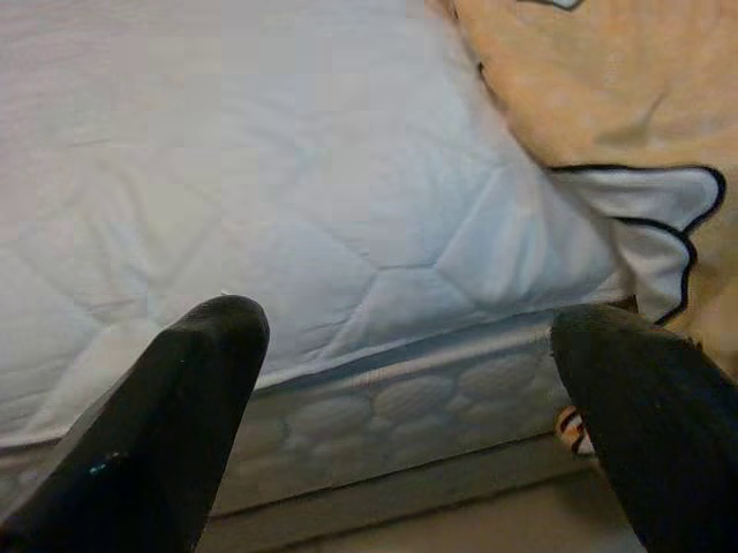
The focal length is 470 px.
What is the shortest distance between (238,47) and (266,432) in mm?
348

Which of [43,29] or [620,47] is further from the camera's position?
[43,29]

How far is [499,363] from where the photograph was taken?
0.357 meters

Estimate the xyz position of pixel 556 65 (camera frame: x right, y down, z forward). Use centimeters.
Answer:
(12.7, -14.9, 32.4)

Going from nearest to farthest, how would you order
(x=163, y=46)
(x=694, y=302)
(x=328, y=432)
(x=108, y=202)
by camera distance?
(x=694, y=302)
(x=108, y=202)
(x=328, y=432)
(x=163, y=46)

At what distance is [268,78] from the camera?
401mm

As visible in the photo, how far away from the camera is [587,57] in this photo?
33.1 cm

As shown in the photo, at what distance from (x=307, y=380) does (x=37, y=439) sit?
0.176 m

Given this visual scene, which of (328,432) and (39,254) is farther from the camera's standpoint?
(328,432)

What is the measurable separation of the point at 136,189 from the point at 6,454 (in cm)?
19.6

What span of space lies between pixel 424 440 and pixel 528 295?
0.187m

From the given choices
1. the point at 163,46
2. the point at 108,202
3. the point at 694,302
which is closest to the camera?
the point at 694,302

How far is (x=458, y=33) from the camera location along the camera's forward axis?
39.5 centimetres

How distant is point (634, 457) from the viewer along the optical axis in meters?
0.072

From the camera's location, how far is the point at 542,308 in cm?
33.0

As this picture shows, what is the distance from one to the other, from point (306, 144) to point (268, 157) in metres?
0.029

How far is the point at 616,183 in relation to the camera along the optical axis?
282 millimetres

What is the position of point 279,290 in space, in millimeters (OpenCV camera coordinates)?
(-60, 7, 301)

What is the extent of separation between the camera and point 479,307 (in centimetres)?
31.8

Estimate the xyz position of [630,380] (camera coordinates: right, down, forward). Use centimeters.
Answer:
(4.0, 1.6, 7.4)

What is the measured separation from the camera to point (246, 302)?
98 millimetres

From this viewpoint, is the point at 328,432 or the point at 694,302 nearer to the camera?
the point at 694,302

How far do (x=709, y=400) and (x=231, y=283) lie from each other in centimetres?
27.6
